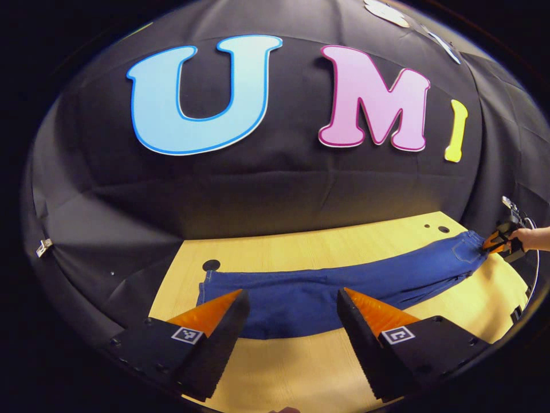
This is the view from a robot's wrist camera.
From the viewpoint of this photo, the spot at pixel (163, 307) is 33.9 centimetres away.
Measured from the camera, the spot at pixel (259, 260) is 49.4 centimetres away.
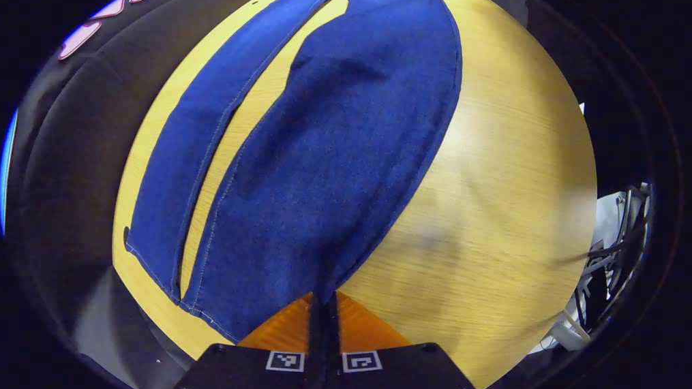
From the viewpoint of this photo, the spot at pixel (411, 154) is 14.8 centimetres away.
Measured from the camera, the spot at pixel (229, 152) is 20.4 centimetres away.
